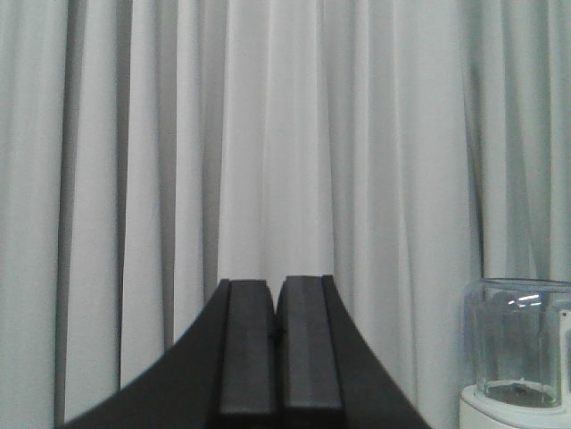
> depth from camera for point (61,89)
(in mm) Number only.
781
> which one is more distant point (154,84) or point (110,403)
point (154,84)
> For point (218,41) and point (379,411), whose distance to the camera is larger?
point (218,41)
> So how far away from us is point (263,99) in this picture? (in mm) Number only.
829
